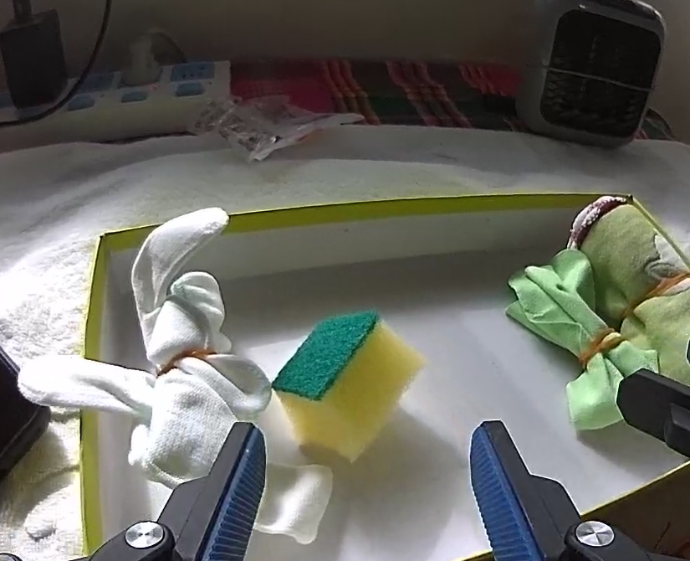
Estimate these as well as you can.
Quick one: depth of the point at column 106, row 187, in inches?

10.6 inches

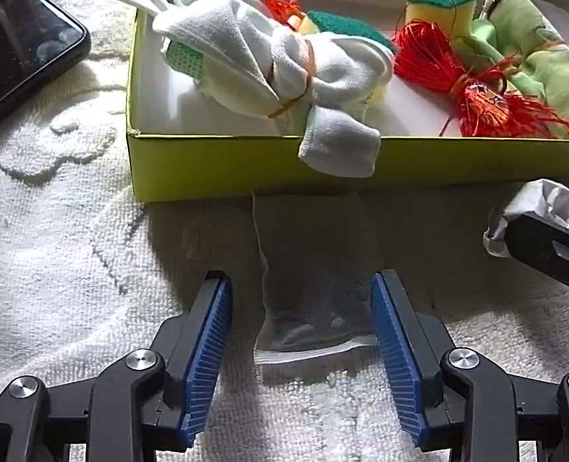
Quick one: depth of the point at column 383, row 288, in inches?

4.3 inches

